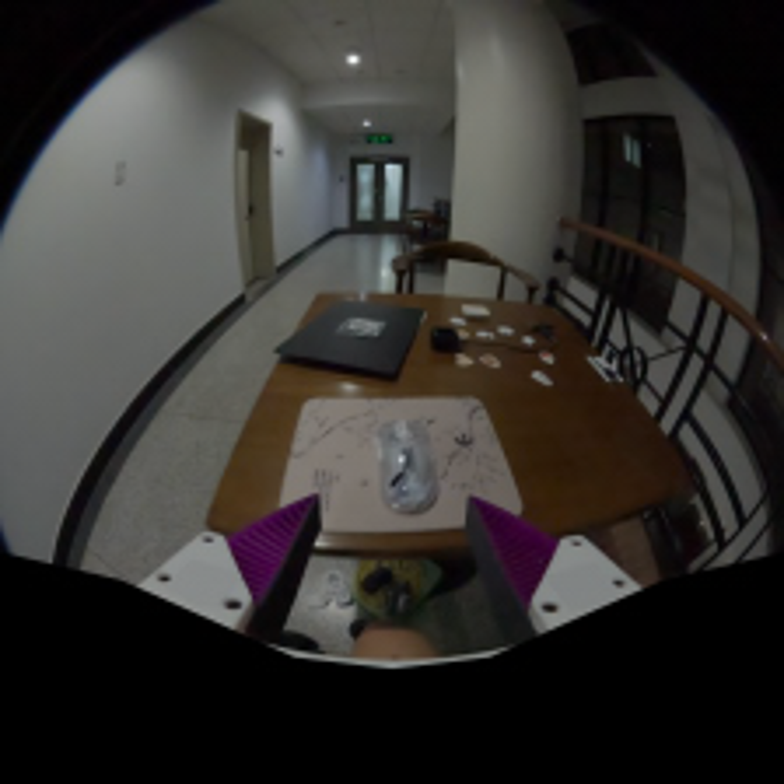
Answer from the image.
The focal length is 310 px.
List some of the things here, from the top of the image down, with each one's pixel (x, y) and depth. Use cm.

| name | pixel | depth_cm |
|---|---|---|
| wooden chair | [404, 271] | 112.6 |
| black laptop | [372, 337] | 59.1 |
| small black box | [446, 341] | 56.6 |
| beige placemat | [330, 456] | 35.7 |
| clear plastic bag | [407, 463] | 32.2 |

